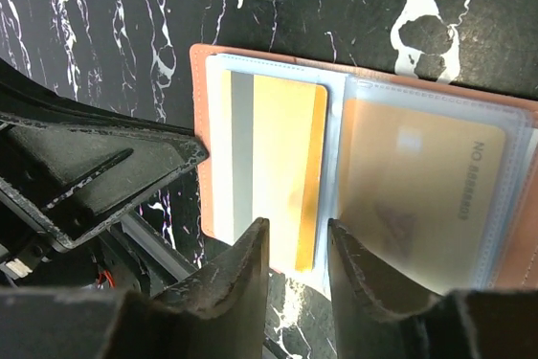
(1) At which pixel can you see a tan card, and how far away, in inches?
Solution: column 425, row 191, 5 inches
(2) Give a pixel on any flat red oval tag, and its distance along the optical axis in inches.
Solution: Not found
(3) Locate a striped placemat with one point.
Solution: Not in view
